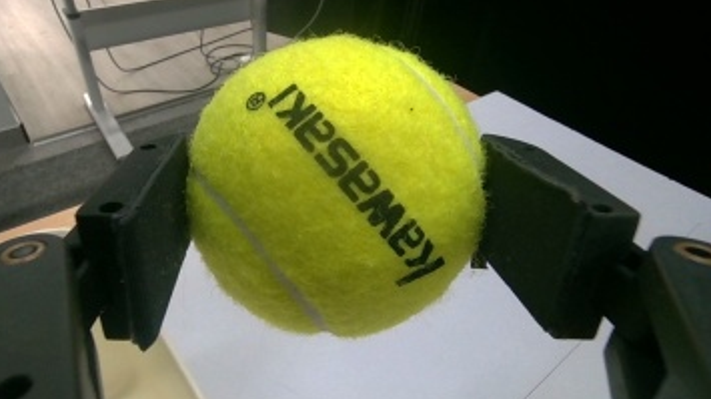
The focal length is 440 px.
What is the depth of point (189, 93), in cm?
198.9
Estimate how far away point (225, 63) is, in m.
2.260
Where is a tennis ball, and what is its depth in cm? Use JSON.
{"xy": [335, 195], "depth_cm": 8.8}
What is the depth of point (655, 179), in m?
0.529
